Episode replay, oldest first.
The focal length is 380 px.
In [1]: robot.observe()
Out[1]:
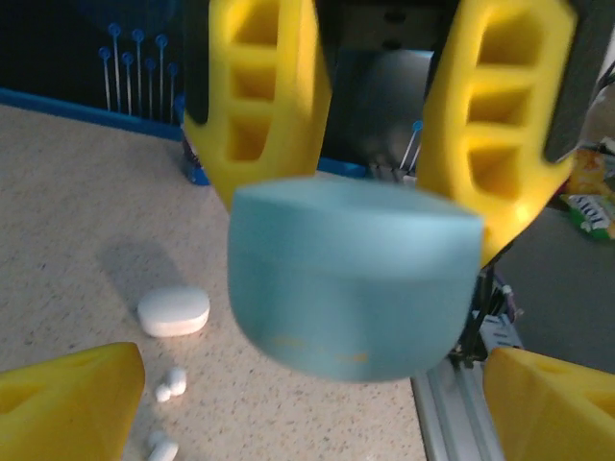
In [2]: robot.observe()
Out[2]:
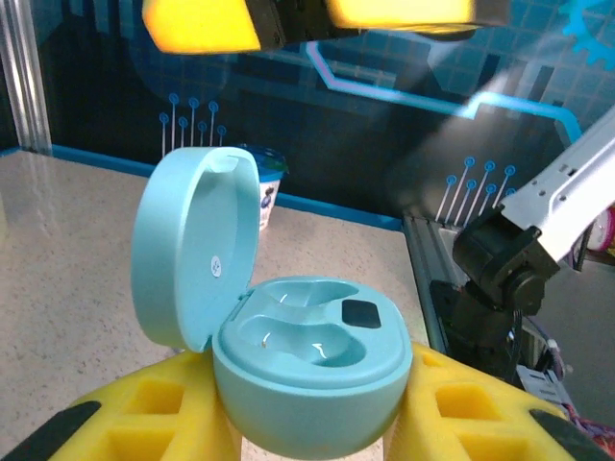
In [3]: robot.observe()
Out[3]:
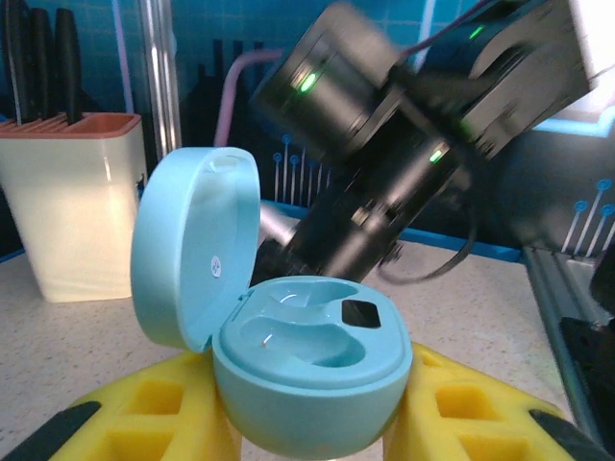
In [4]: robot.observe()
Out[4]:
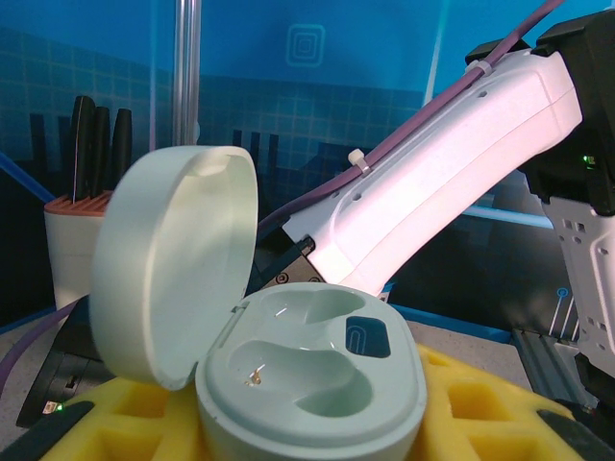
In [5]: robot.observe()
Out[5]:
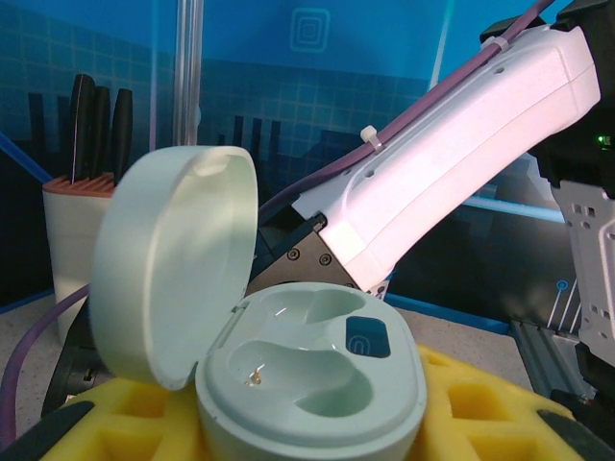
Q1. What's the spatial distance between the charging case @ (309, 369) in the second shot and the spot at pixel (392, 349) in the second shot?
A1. approx. 1.7 centimetres

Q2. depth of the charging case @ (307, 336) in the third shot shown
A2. approx. 7.4 centimetres

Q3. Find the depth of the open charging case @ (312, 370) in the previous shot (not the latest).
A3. approx. 6.8 centimetres

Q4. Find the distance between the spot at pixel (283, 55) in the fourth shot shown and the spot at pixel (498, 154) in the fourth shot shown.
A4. approx. 62.6 centimetres

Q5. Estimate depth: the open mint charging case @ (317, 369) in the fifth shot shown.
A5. approx. 7.2 centimetres

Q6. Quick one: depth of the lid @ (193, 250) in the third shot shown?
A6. approx. 7.9 centimetres

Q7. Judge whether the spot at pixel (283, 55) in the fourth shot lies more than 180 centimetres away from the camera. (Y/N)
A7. N

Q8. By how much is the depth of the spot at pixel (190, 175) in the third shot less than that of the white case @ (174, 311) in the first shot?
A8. 25.3 centimetres

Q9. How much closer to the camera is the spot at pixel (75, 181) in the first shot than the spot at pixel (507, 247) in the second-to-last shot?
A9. 20.4 centimetres

